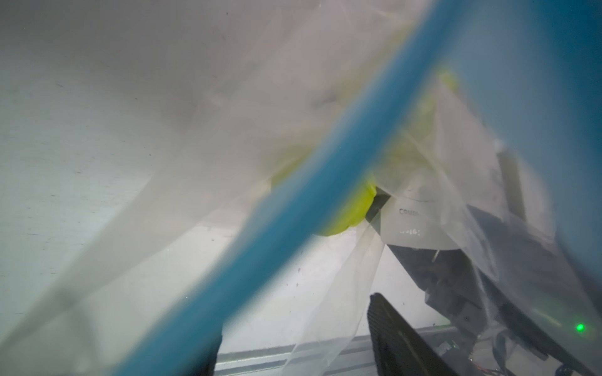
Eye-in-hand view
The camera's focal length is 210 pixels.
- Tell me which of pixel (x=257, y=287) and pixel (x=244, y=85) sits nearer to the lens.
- Pixel (x=244, y=85)
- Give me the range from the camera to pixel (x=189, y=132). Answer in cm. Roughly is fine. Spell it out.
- Fourteen centimetres
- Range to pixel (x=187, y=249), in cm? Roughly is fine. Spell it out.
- Sixteen centimetres
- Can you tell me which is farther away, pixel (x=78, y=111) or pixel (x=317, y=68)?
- Pixel (x=317, y=68)
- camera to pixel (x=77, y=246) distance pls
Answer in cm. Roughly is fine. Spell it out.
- Fourteen centimetres
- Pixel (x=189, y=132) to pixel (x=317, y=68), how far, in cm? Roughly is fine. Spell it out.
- Ten centimetres
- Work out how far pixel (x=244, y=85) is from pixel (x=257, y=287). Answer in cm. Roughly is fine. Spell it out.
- Sixteen centimetres
